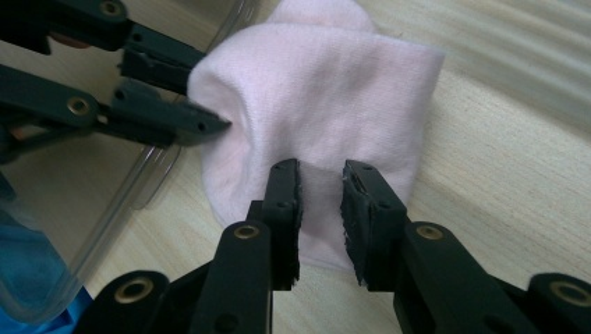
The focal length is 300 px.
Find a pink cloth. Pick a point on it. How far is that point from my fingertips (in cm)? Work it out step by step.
Where the fingertips would meet: pixel (319, 184), depth ≈ 11.2 cm
Pink cloth: pixel (318, 86), depth ≈ 8.3 cm
Forward = object depth - fingertip depth = 8.3 - 11.2 = -2.9 cm
Right of the fingertips ≈ -0.2 cm
Down from the fingertips ≈ -2.8 cm
Total distance = √(forward² + right² + down²) = √((-2.9)² + (-0.2)² + (-2.8)²) = 4.0 cm
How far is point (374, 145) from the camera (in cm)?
8.9
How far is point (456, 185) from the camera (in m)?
0.109
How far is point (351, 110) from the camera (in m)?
0.087
